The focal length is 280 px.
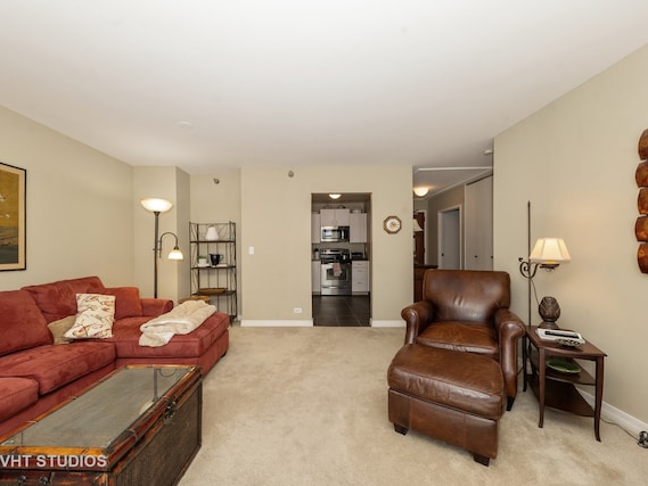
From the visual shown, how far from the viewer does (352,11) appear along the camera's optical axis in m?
1.50

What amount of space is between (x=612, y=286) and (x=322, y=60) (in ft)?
8.55

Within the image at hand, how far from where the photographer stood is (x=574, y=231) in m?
2.43

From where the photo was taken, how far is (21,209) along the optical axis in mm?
2421

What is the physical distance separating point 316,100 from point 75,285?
292 cm

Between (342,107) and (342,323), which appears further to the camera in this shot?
(342,323)

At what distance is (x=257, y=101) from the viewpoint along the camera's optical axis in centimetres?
236

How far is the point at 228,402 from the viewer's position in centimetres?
222

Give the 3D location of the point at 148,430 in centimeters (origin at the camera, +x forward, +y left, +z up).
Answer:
(122, 80, -85)

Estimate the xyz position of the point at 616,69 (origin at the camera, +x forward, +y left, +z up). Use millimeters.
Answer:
(2095, -2045, 1217)

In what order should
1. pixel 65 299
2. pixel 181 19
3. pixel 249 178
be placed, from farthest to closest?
pixel 249 178, pixel 65 299, pixel 181 19

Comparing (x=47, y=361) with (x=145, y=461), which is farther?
(x=47, y=361)

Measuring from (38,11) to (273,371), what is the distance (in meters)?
3.05

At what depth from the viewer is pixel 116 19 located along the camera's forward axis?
1.45m

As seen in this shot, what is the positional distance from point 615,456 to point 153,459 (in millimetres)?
2572

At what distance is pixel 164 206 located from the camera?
347cm

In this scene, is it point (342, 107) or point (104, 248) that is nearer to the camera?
point (342, 107)

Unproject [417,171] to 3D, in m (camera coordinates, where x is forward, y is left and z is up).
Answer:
(4.76, -1.53, 1.19)

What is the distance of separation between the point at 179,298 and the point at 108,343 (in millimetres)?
1966

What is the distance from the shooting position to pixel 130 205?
4.05 meters

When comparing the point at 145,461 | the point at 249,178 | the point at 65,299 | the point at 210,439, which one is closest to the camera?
the point at 145,461

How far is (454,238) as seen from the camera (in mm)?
6796

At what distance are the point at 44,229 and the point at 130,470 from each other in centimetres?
279
